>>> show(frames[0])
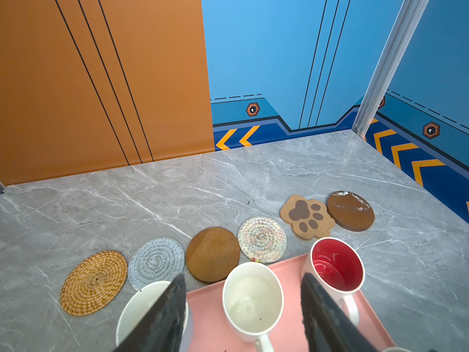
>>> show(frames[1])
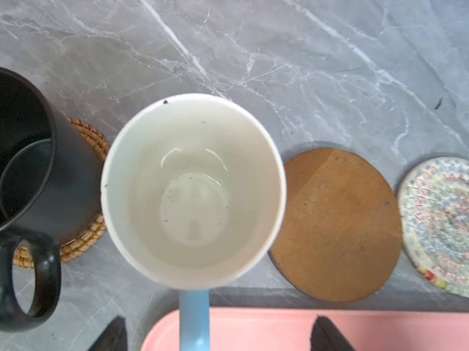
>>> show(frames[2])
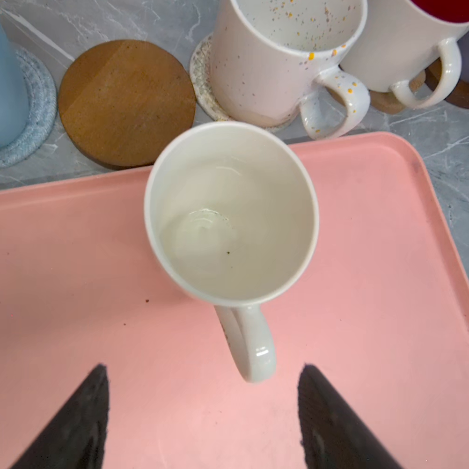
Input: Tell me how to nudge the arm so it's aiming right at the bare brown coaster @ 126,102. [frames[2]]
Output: 60 millimetres to the left and 43 millimetres up in the gripper's own frame.
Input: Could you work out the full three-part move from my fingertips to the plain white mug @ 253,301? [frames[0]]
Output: 18 millimetres to the right, 245 millimetres down and 146 millimetres forward, gripper frame.
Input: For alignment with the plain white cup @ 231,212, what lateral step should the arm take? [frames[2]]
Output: 21 millimetres to the right to line up with the plain white cup @ 231,212.
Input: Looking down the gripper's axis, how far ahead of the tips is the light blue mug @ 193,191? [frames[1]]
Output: 142 millimetres forward.
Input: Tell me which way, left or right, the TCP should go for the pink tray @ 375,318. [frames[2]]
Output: right
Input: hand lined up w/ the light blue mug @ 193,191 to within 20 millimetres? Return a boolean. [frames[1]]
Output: False
